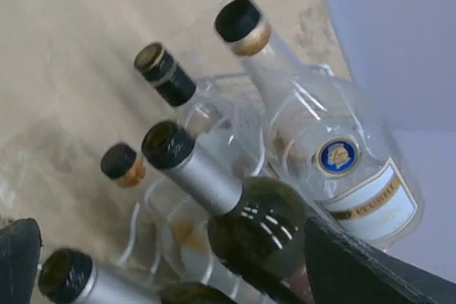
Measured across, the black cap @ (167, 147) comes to 1.1 inches.
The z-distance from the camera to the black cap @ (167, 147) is 10.6 inches.
